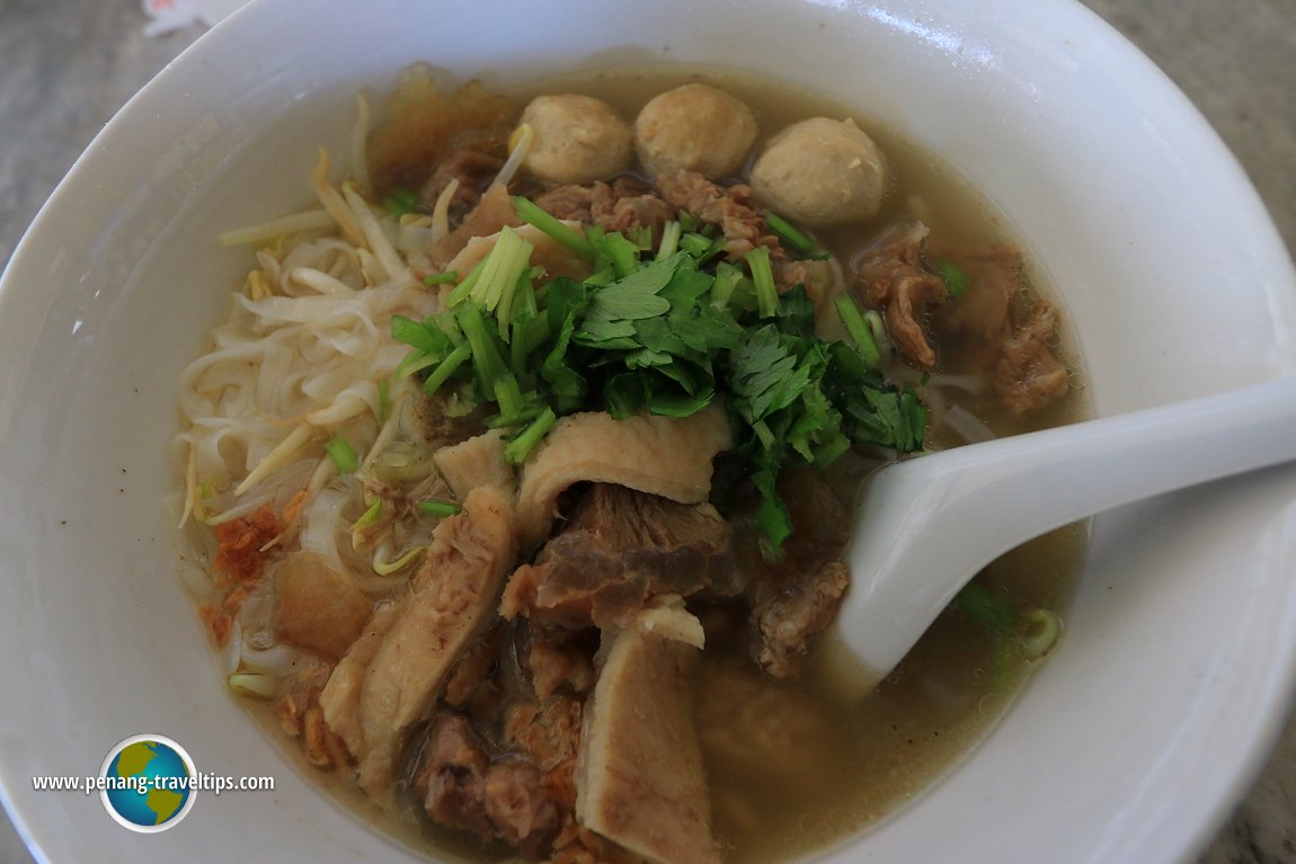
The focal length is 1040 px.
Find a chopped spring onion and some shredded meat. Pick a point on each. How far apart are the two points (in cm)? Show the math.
Chopped spring onion: at (502, 274), depth ~ 15.3 cm
Shredded meat: at (621, 559), depth ~ 14.1 cm
Gap across the image ~ 4.4 cm
Depth gap = 15.3 - 14.1 = 1.2 cm
Total distance = sqrt(gap across the image**2 + depth gap**2) = sqrt(4.4**2 + 1.2**2) = 4.6 cm
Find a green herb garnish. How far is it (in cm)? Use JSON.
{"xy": [662, 350], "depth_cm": 14.1}
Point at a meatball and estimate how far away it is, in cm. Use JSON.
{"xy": [820, 172], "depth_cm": 17.6}
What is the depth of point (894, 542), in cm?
14.2
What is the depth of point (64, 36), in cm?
24.3
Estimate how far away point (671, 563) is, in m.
0.143
